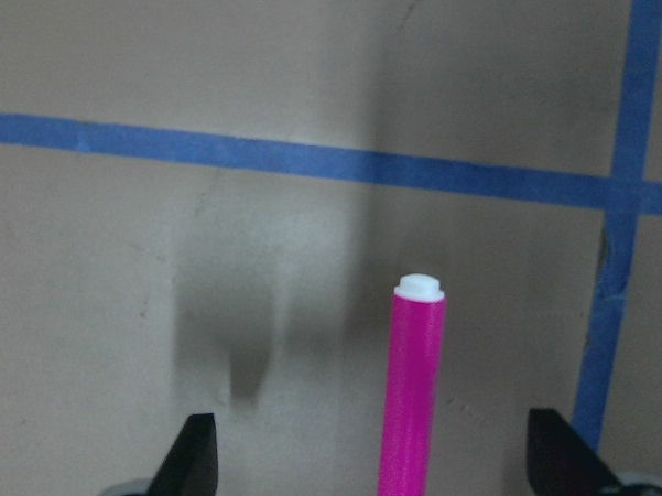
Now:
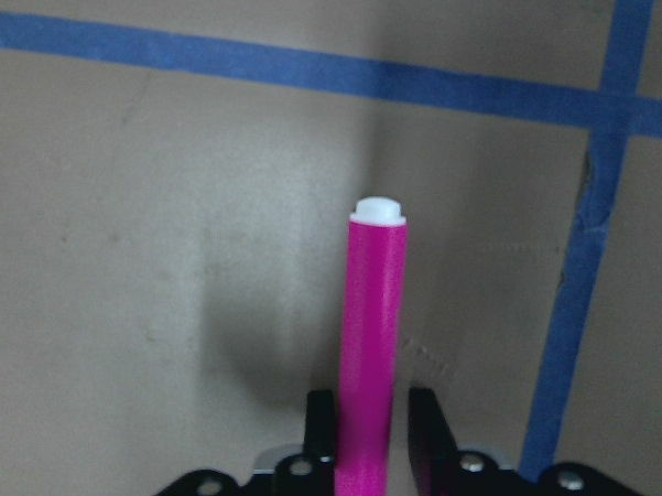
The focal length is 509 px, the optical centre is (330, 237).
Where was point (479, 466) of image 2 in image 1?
on the gripper
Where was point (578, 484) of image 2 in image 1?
on the gripper
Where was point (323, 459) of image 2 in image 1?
on the gripper
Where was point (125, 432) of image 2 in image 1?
hidden
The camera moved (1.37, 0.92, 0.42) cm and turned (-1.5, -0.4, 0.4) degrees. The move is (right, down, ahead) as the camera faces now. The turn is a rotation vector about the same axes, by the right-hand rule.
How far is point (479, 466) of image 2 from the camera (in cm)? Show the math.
Match in image 1: it moves with the camera, so can't triangulate
Depth ≈ 11.3 cm
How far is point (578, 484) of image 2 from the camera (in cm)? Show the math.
Match in image 1: it moves with the camera, so can't triangulate
Depth ≈ 10.3 cm
